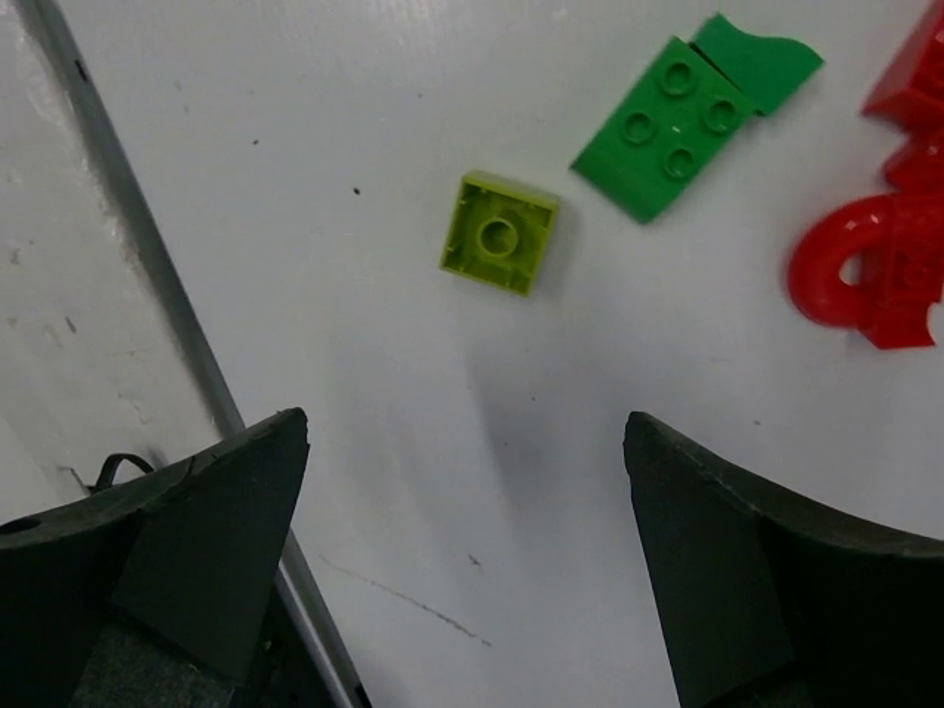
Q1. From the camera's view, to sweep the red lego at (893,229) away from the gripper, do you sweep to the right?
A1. Yes.

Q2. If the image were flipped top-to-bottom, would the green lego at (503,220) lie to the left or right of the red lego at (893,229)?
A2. Left.

